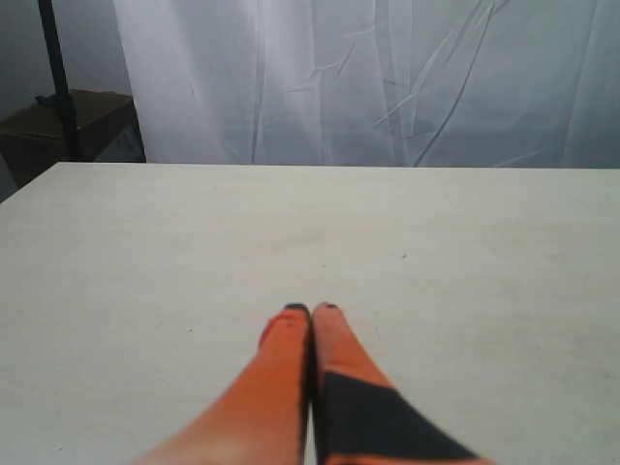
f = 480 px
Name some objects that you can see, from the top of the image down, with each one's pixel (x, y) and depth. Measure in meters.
white plastic sheet: [368, 82]; 0.779 m
black pole: [62, 103]; 0.755 m
brown cardboard box: [31, 139]; 0.804 m

